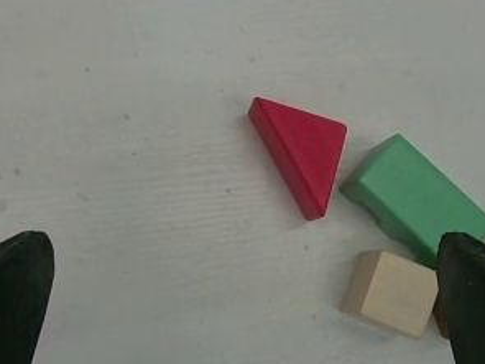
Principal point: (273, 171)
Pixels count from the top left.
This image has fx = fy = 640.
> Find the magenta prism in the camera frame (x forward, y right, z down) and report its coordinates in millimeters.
[273, 10, -7]
